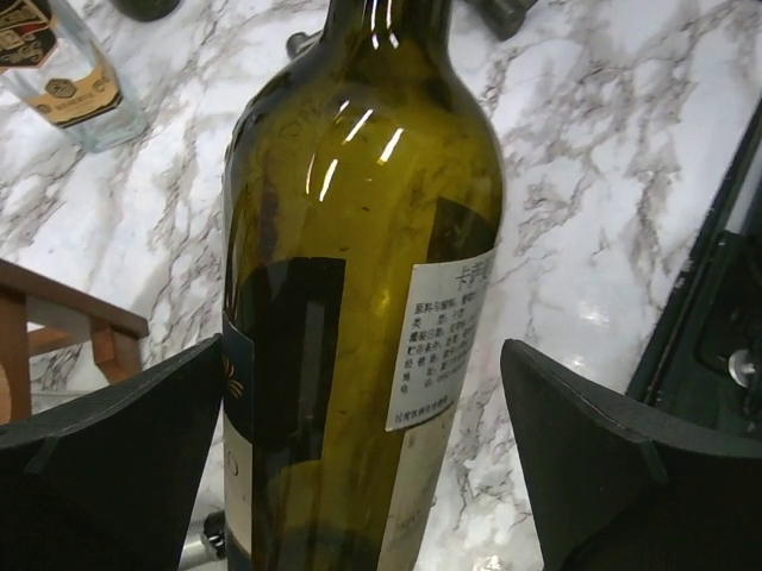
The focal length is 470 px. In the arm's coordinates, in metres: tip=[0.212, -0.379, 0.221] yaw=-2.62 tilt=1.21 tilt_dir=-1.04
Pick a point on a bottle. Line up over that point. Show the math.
Bottle: at (56, 70)
Spot straight below the gripper: (363, 350)
Offset right in the image: about -0.233 m
Offset up in the image: about 0.229 m
Image right, in the arm's axes = (cos(yaw), sin(yaw)) = (cos(-2.62), sin(-2.62)) = (-0.867, -0.498)
Image up, in the arm's axes = (-sin(yaw), cos(yaw)) = (0.498, -0.867)
Move = offset right * image right + offset up * image up = -0.233 * (-0.867, -0.498) + 0.229 * (0.498, -0.867) = (0.316, -0.083) m
Target = tip + move = (0.212, -0.379) + (0.316, -0.083) = (0.528, -0.462) m
Length of the move = sqrt(0.316^2 + (-0.083)^2) = 0.327 m
Lined up to begin with (within 0.02 m)? 0.327 >= 0.02, so no
